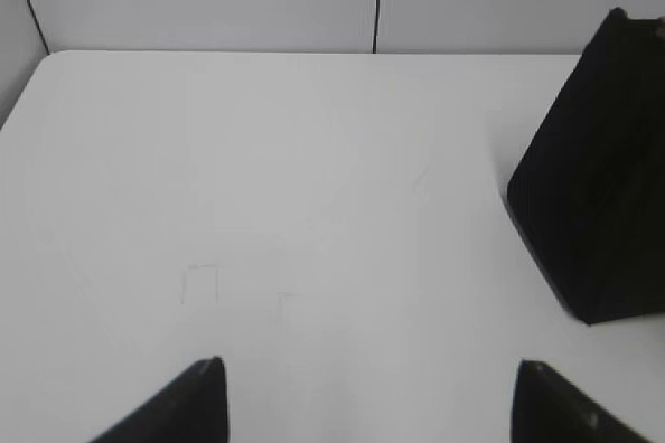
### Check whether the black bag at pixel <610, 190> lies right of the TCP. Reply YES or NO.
YES

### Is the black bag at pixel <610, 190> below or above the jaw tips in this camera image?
The black bag at pixel <610, 190> appears above the jaw tips in the camera image.

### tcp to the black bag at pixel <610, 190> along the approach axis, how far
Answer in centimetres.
I'd say 23.6 centimeters.

